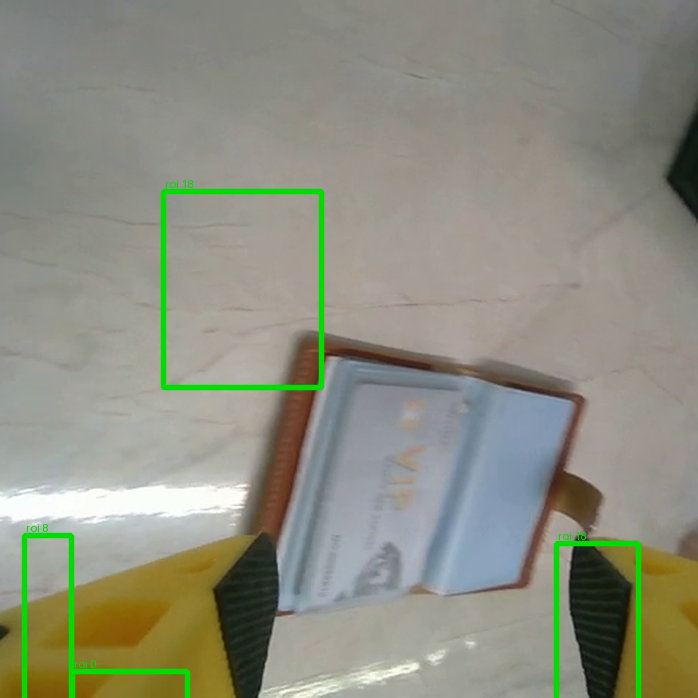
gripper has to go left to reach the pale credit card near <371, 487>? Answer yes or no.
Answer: yes
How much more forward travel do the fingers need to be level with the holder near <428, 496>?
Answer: around 11.5cm
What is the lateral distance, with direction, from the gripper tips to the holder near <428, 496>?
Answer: right 0.3cm
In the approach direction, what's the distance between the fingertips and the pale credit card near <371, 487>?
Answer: around 10.2cm
